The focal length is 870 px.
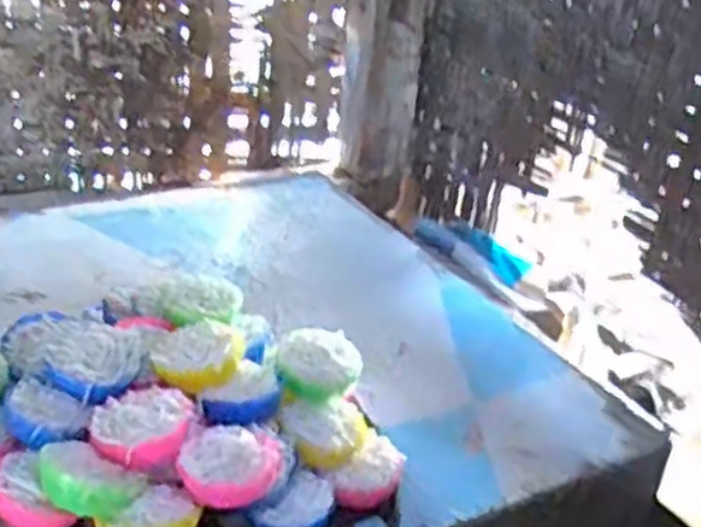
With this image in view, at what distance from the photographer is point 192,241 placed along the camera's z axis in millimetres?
939

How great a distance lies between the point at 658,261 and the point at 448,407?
37.1 centimetres

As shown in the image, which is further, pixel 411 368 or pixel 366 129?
pixel 366 129

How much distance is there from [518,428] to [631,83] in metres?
0.459

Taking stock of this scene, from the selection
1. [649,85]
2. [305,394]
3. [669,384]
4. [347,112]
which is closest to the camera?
[305,394]

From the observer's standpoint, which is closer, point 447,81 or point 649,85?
point 649,85

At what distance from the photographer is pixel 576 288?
1173mm

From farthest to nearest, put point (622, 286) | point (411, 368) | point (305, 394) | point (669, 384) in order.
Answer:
1. point (622, 286)
2. point (669, 384)
3. point (411, 368)
4. point (305, 394)

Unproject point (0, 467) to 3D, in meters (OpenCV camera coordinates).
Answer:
(-0.209, 0.122, 0.515)

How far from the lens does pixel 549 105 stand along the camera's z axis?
1.104 meters

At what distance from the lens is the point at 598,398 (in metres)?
0.758

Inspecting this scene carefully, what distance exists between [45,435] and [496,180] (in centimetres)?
84.1

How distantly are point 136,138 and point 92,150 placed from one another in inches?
2.57

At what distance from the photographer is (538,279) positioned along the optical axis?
1214mm

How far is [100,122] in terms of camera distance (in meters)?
1.217

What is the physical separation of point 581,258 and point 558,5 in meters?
0.370

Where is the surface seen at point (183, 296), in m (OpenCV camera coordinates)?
(-0.120, 0.024, 0.625)

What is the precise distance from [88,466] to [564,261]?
34.80 inches

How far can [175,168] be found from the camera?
128.7cm

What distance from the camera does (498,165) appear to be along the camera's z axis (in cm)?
121.9

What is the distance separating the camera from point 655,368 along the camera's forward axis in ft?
3.514

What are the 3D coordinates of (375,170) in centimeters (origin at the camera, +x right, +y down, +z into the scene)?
(3.8, -14.3, 134.4)

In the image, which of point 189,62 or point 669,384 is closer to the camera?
point 669,384
